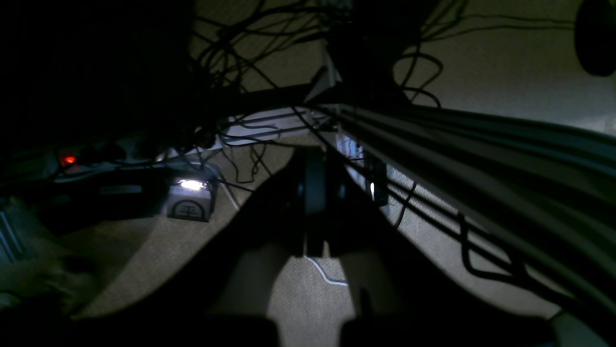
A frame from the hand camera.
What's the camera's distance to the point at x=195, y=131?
approx. 0.460 metres
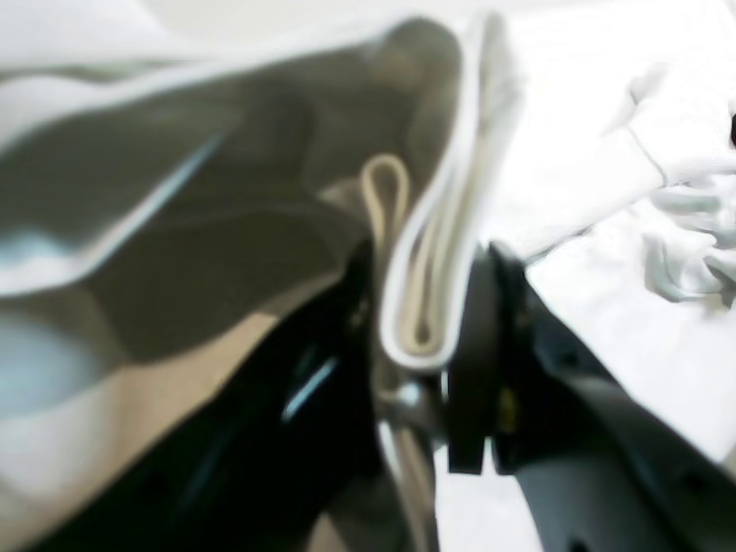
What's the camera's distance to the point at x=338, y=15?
approx. 0.240 metres
